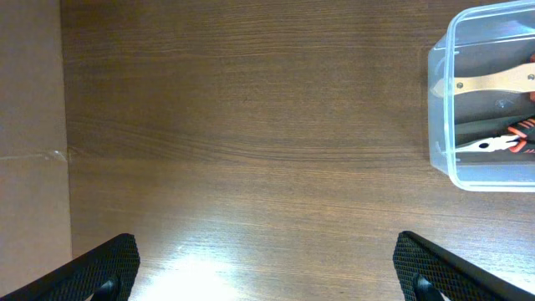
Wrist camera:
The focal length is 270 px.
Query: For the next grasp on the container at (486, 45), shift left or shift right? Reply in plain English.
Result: With the gripper as reference, the container at (486, 45) sits to the right.
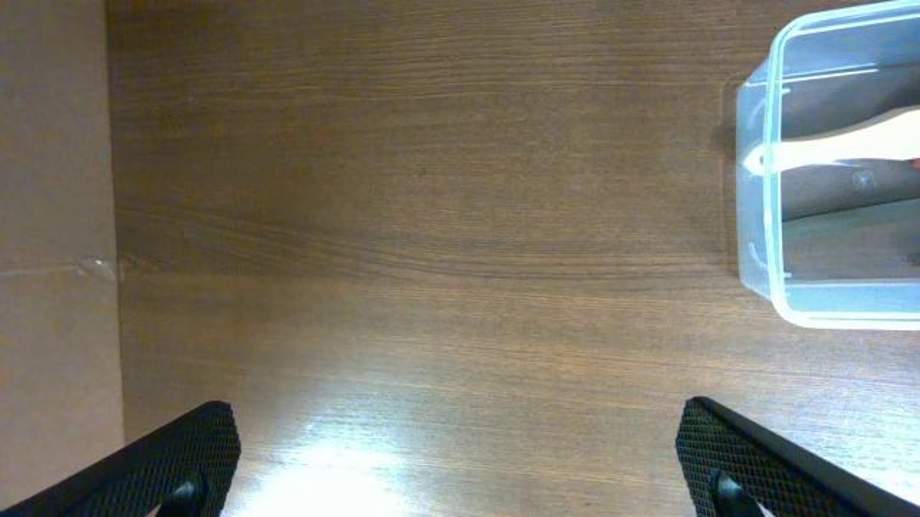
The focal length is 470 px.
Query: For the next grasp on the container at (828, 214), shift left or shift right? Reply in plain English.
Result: With the gripper as reference, the container at (828, 214) sits to the right.
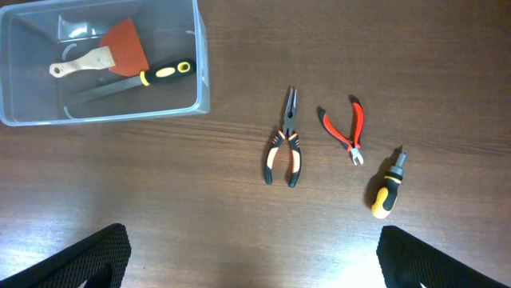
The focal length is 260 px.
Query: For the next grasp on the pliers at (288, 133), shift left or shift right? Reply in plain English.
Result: With the gripper as reference, the pliers at (288, 133) sits to the right.
